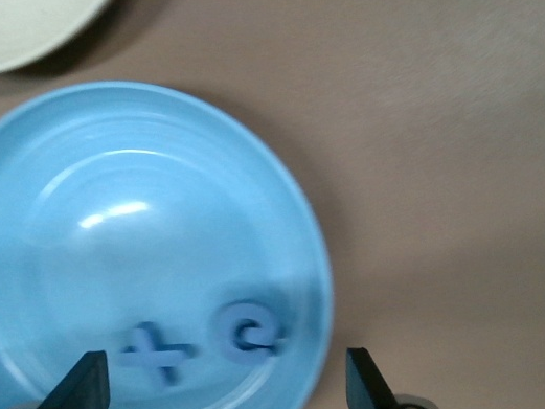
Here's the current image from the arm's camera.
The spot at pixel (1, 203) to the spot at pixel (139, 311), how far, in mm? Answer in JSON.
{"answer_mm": 90}
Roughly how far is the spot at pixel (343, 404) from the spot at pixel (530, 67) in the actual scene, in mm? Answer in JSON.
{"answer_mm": 187}
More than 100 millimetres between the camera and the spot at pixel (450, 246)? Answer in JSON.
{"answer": true}
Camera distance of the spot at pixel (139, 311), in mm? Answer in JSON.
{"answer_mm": 212}
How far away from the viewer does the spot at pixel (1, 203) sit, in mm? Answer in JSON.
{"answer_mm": 202}
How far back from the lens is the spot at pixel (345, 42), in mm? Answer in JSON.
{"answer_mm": 194}
